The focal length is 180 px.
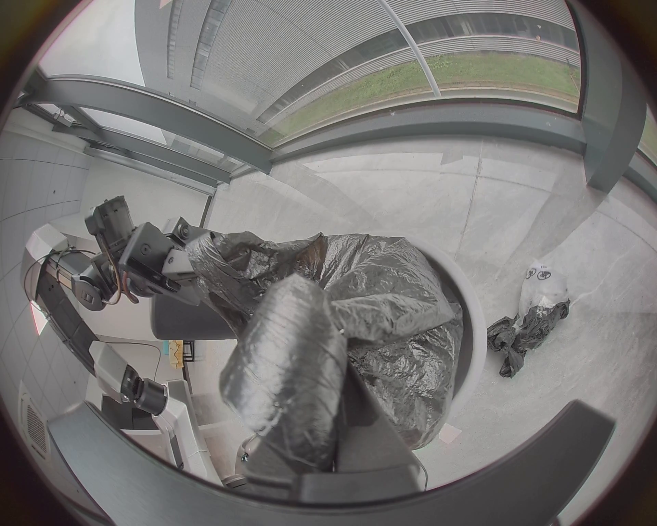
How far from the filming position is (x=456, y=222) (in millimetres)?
321

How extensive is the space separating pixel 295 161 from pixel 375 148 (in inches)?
20.26

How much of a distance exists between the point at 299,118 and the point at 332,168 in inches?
11.50

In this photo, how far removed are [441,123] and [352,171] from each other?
0.316 m

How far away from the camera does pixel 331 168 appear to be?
25.19 inches

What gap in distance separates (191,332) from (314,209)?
1.850 feet

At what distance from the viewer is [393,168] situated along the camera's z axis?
1.484 ft

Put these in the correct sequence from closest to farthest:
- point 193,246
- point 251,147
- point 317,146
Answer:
point 193,246 → point 317,146 → point 251,147

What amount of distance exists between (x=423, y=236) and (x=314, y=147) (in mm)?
642

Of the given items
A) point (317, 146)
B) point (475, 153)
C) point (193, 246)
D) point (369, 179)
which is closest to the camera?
point (193, 246)

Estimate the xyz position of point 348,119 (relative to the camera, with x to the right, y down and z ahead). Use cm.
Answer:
(7.4, -54.0, 54.2)

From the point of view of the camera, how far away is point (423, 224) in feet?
1.226

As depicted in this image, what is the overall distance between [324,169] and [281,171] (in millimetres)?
418

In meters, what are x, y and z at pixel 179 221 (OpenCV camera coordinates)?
(-0.179, -0.051, 0.170)

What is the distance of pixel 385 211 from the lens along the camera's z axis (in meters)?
0.450

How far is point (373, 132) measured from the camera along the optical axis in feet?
1.568

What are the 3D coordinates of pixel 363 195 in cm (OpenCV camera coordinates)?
(10.7, -20.8, 51.2)

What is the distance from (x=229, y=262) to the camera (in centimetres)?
12.8

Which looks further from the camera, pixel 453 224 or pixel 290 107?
pixel 290 107

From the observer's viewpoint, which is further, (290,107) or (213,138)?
(213,138)

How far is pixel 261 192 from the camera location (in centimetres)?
110.3

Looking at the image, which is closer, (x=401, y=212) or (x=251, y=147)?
(x=401, y=212)

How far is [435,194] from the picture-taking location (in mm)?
361
